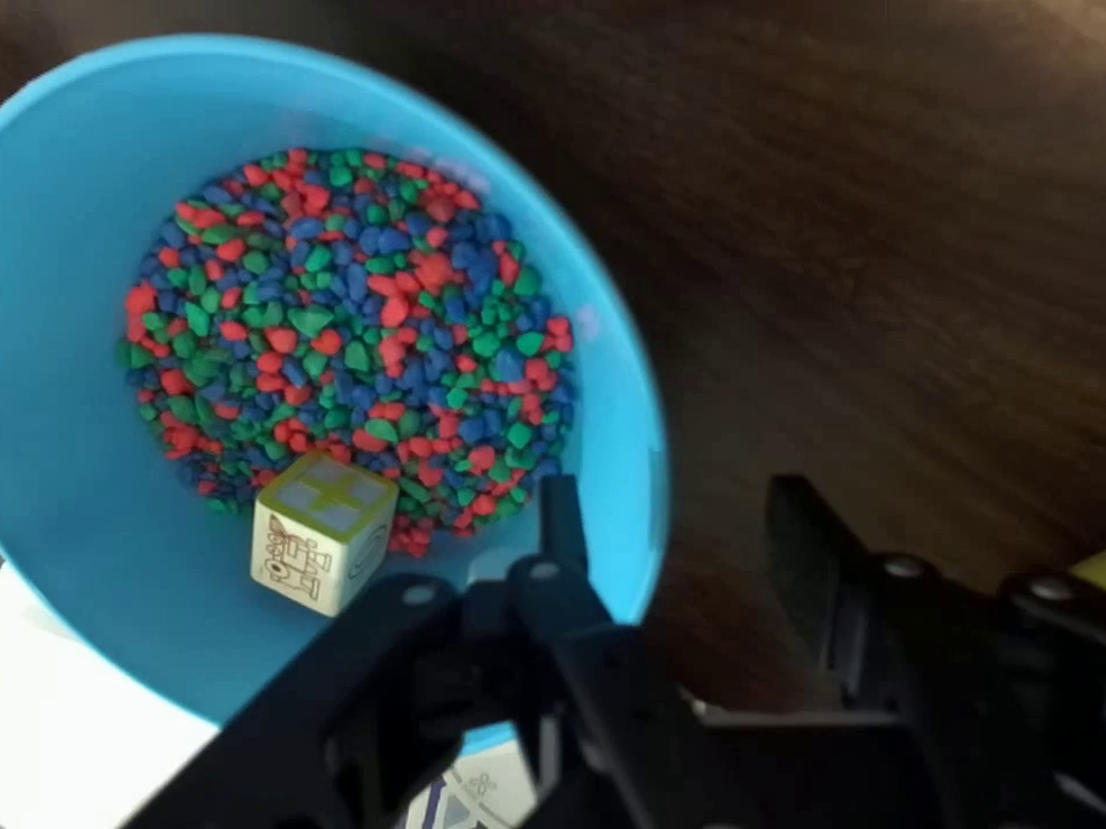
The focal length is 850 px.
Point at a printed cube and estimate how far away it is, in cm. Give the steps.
Position in the image: (320, 532)
Opposite edges: (290, 599), (347, 465)
Size in pixels = √((347 - 290)² + (599 - 465)²) = 146 px
True size ≈ 4.1 cm
Distance = focal length × true size / size in pixels = 850 × 4.1 / 146 = 23.9 cm
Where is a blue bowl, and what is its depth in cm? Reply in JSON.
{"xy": [35, 288], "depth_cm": 21.0}
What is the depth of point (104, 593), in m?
0.230
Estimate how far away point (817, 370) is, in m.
0.216
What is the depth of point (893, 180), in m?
0.193
